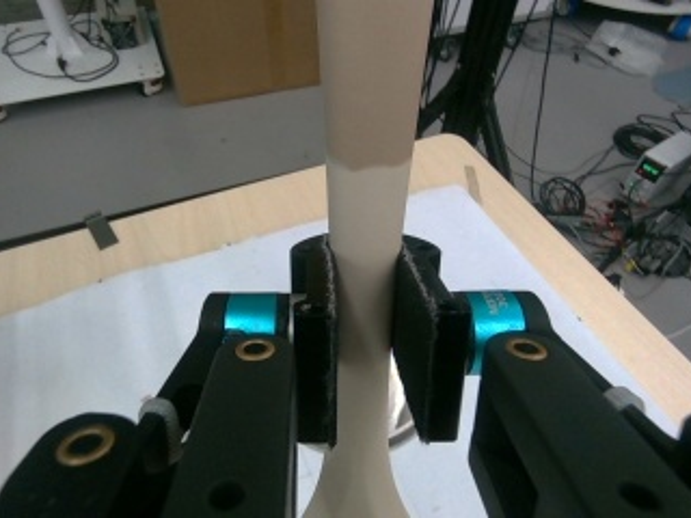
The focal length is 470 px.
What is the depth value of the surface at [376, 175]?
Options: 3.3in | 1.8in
3.3in
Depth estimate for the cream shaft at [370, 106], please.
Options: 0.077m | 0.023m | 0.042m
0.077m
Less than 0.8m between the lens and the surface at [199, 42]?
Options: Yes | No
No
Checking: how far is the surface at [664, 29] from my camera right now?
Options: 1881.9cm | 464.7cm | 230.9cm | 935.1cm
230.9cm
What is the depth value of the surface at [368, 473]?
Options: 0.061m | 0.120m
0.120m
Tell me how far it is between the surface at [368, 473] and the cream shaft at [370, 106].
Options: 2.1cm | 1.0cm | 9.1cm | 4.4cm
9.1cm
